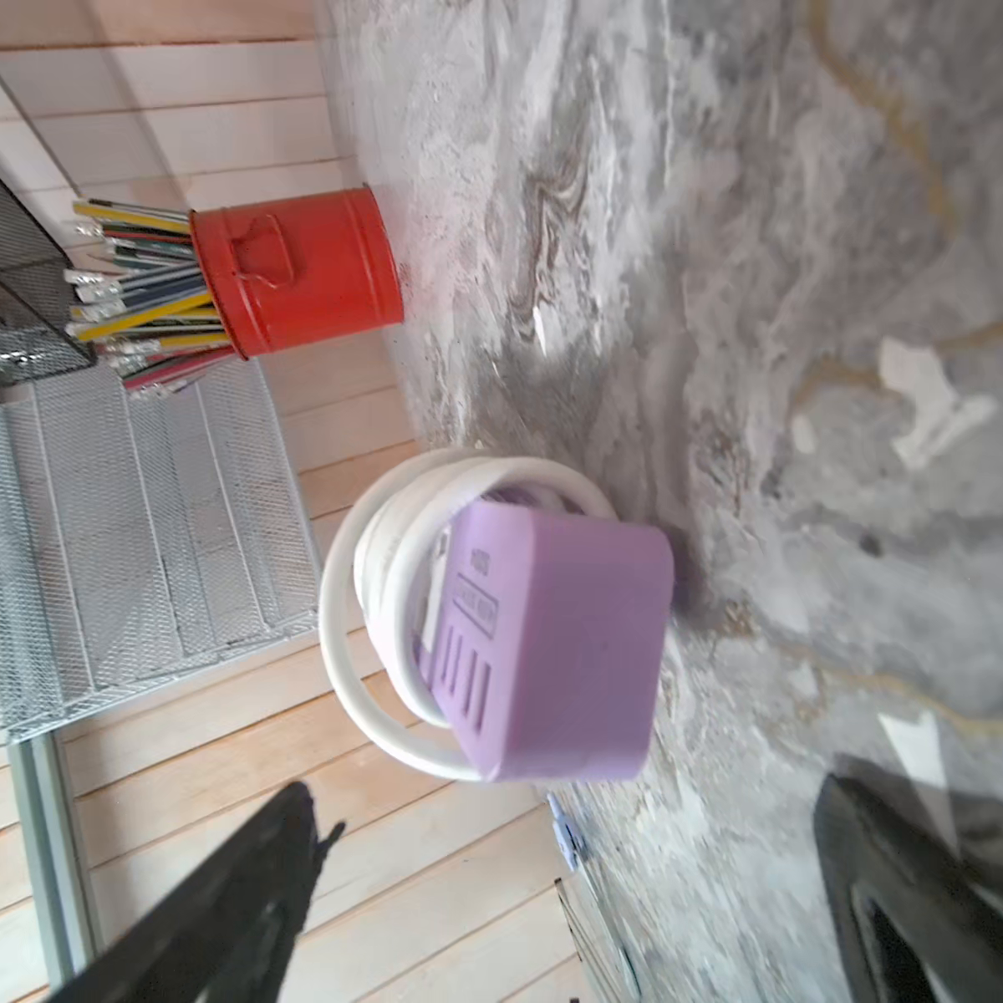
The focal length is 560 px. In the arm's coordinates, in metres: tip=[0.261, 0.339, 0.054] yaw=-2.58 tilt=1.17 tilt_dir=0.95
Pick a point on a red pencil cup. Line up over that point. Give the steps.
Red pencil cup: at (298, 262)
Where the gripper would land: (775, 710)
Error right in the image ~ -0.368 m
Error up in the image ~ -0.066 m (measured parallel to the ground, though from here the point appears above the landing spot)
Image right, in the arm's axes = (cos(yaw), sin(yaw)) = (cos(-2.58), sin(-2.58)) = (-0.846, -0.533)
Image up, in the arm's axes = (-sin(yaw), cos(yaw)) = (0.533, -0.846)
Move = error right * image right + error up * image up = -0.368 * (-0.846, -0.533) + (-0.066) * (0.533, -0.846) = (0.276, 0.252) m
Goal = tip + move = (0.261, 0.339) + (0.276, 0.252) = (0.537, 0.591) m
Distance to move = sqrt(0.276**2 + 0.252**2) = 0.374 m
Lined up already (within 0.02 m)? 0.374 >= 0.02, so no
